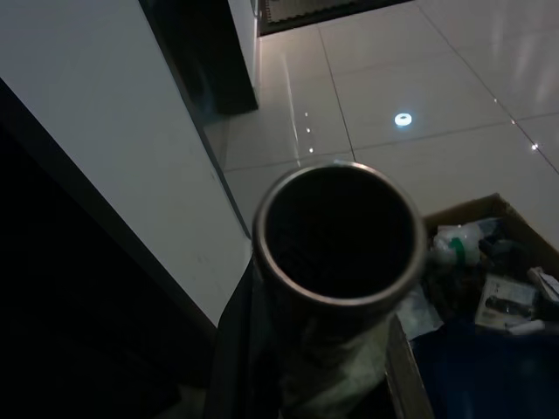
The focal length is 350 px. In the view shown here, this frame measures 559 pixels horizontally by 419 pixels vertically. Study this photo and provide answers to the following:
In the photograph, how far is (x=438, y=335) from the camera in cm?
70.8

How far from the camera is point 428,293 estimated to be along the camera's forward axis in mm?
726

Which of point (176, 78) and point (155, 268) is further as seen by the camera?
point (176, 78)

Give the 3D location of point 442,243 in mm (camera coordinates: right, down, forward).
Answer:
(346, 66, 738)

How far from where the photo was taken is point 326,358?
67mm

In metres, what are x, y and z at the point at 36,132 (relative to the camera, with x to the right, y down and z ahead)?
(-0.214, -0.071, 0.306)

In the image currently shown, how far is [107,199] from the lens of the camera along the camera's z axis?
403mm

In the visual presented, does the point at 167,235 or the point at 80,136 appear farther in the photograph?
the point at 167,235

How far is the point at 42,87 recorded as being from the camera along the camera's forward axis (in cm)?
31.7

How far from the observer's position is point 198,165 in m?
0.730

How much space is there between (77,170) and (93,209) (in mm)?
44

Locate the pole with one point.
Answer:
[337,236]

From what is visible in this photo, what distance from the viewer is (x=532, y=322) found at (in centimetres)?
66.3

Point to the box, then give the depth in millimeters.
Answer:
(489, 262), 761 millimeters

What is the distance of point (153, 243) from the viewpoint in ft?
1.620

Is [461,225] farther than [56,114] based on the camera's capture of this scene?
Yes

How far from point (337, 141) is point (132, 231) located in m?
1.000

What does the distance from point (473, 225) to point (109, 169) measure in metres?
0.716

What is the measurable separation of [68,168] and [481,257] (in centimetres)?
79.3
